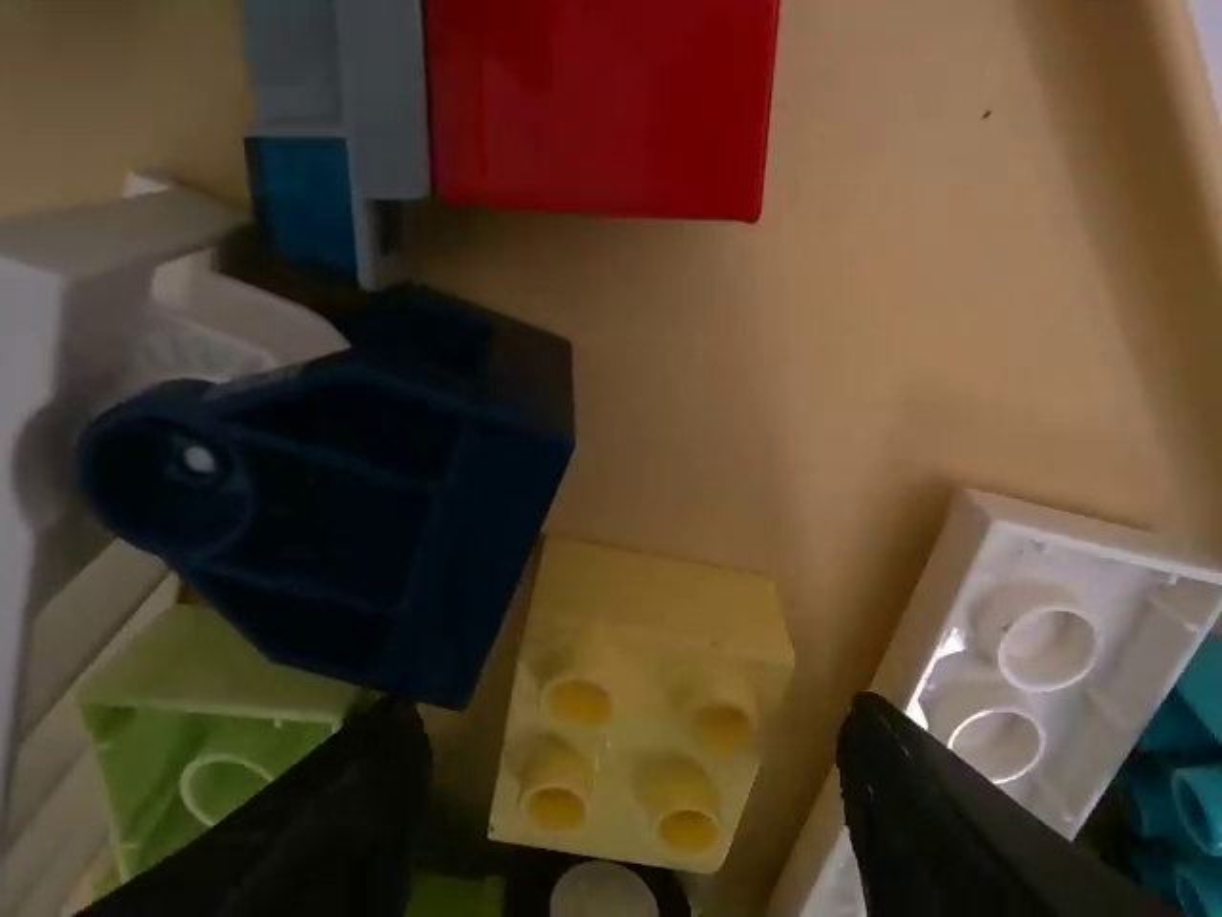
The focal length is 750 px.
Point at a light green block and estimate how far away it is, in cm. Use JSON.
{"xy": [212, 734], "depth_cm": 8.6}
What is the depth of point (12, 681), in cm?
6.2
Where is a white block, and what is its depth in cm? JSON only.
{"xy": [1012, 669], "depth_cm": 9.9}
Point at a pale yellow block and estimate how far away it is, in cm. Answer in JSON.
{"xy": [640, 709], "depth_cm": 9.0}
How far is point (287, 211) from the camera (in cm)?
7.5
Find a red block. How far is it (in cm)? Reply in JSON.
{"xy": [602, 98], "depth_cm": 6.1}
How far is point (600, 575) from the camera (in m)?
0.096
